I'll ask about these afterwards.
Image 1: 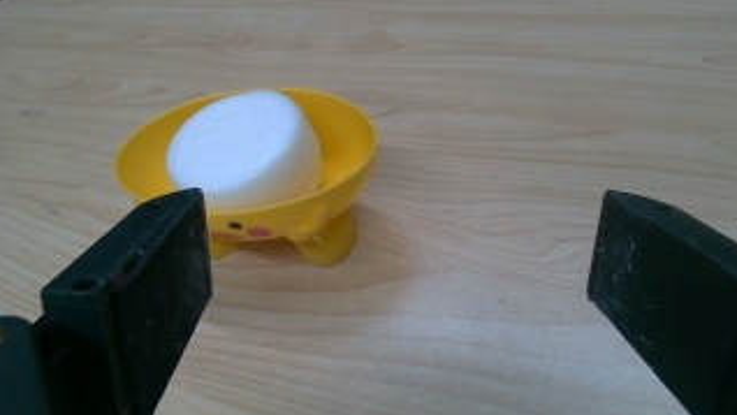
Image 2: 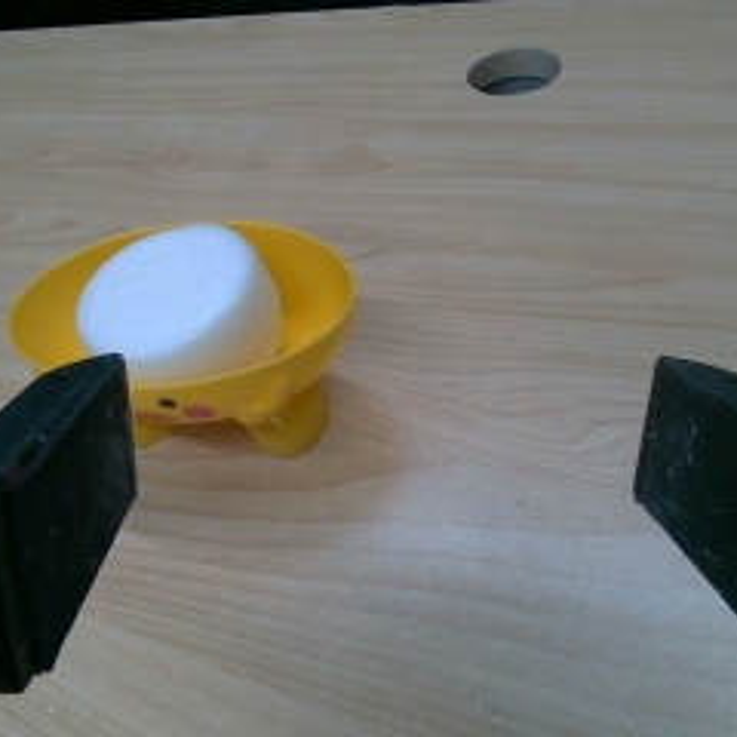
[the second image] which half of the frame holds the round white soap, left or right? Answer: Left
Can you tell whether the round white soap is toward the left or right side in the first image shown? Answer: Left
